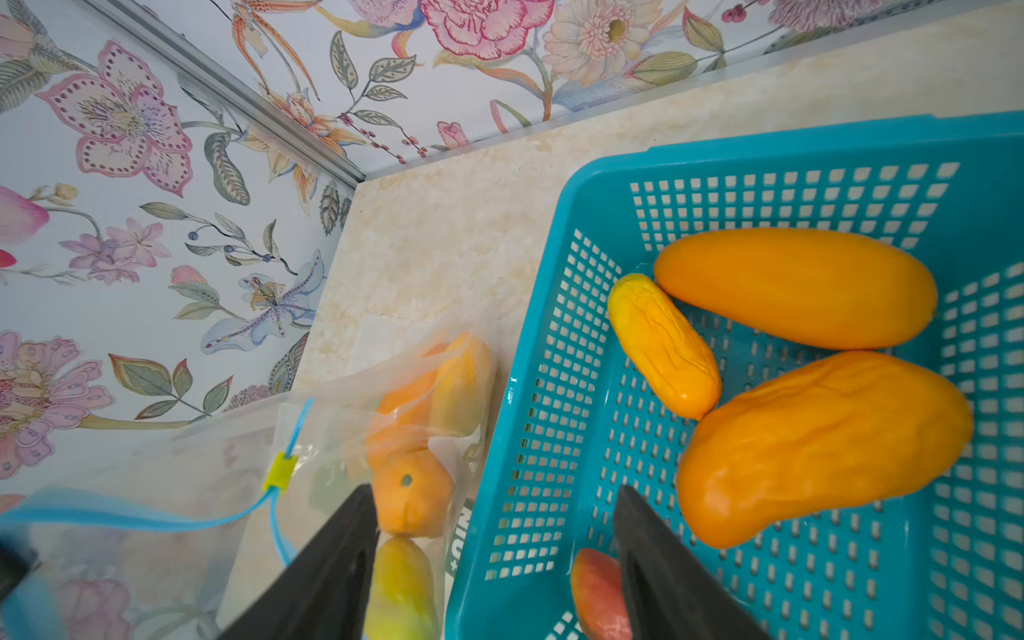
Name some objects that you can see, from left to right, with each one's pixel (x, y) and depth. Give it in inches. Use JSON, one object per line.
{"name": "orange toy fruit", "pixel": [413, 492], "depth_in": 9.2}
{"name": "orange toy vegetable", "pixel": [461, 393], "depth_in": 12.4}
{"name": "orange toy fruit", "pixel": [596, 580], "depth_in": 9.5}
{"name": "orange toy vegetable", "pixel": [679, 367], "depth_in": 9.9}
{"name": "orange toy vegetable", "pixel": [829, 289], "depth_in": 8.1}
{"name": "orange toy vegetable", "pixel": [851, 429], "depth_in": 7.5}

